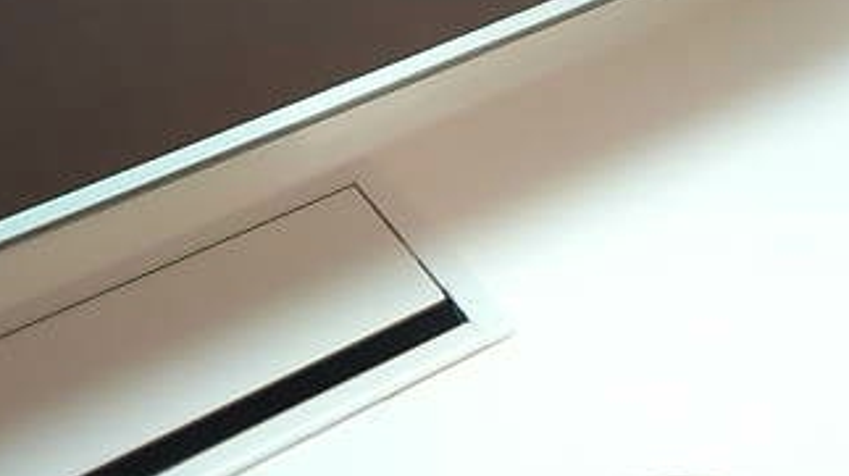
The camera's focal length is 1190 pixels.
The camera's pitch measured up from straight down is 45 deg.
